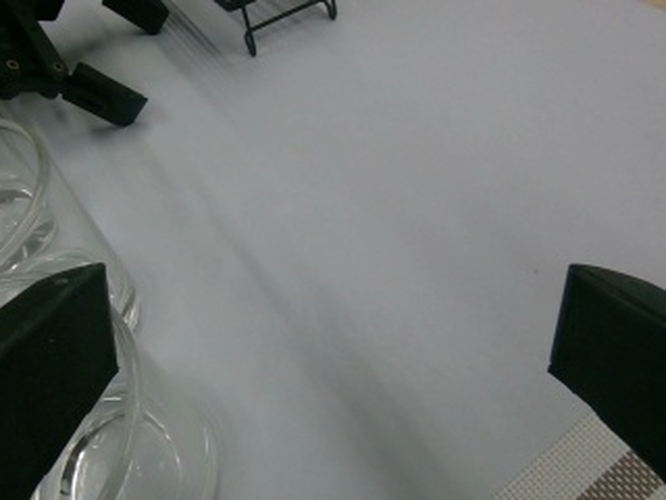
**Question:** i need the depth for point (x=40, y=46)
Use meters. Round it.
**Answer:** About 0.21 meters

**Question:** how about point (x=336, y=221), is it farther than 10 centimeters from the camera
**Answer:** Yes

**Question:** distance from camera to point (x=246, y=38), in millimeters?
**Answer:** About 286 millimeters

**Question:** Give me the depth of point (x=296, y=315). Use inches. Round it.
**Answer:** About 7 inches

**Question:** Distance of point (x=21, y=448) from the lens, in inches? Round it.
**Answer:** About 2 inches

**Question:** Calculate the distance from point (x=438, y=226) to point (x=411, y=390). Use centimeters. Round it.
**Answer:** About 8 centimeters

